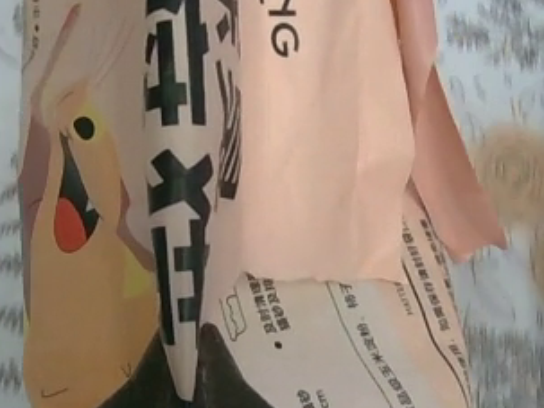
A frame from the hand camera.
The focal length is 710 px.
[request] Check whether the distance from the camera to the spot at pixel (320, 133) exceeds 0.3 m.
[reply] No
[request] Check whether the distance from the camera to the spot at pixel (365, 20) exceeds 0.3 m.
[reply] No
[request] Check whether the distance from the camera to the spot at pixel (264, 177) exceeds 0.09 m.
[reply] Yes
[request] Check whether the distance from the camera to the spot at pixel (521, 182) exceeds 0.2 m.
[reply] Yes
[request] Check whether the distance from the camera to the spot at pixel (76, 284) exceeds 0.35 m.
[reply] No
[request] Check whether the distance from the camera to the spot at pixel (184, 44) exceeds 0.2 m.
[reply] No
